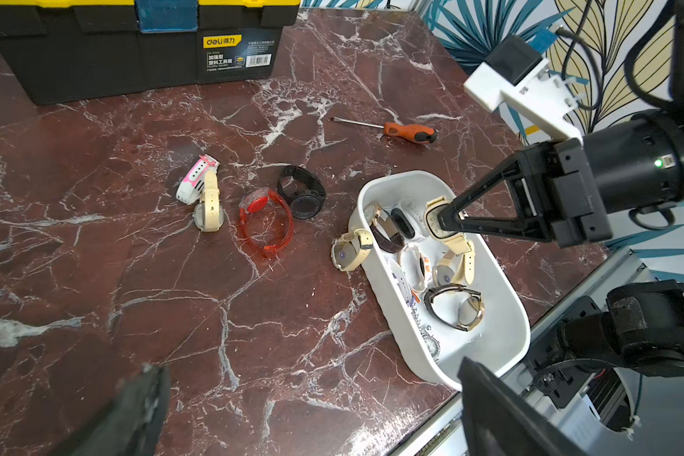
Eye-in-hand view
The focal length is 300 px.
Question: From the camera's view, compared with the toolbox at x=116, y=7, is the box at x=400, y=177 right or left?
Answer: Right.

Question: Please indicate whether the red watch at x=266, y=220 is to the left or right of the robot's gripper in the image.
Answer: Left.

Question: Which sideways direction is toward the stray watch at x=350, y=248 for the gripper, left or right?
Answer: Right.

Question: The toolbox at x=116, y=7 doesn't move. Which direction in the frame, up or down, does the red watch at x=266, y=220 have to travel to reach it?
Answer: Up.

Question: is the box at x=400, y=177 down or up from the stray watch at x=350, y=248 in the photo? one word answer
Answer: Up.

